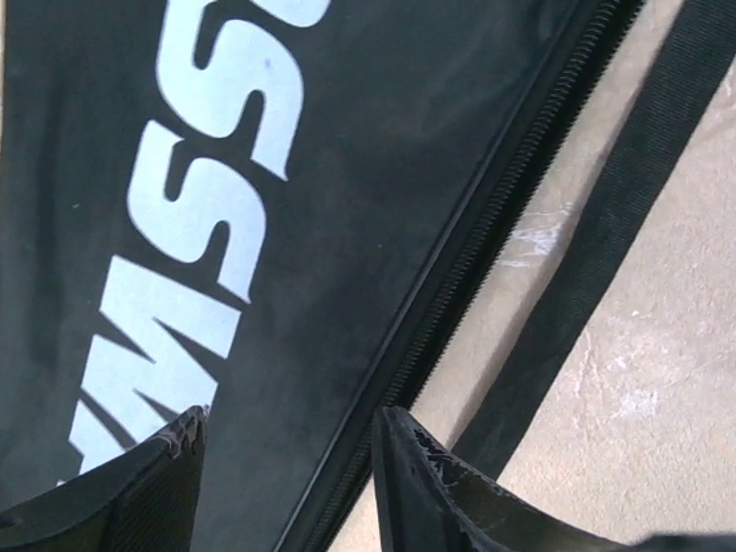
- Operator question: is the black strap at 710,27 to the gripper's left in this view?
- No
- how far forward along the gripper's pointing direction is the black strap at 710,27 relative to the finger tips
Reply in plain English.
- 8.0 centimeters in the pointing direction.
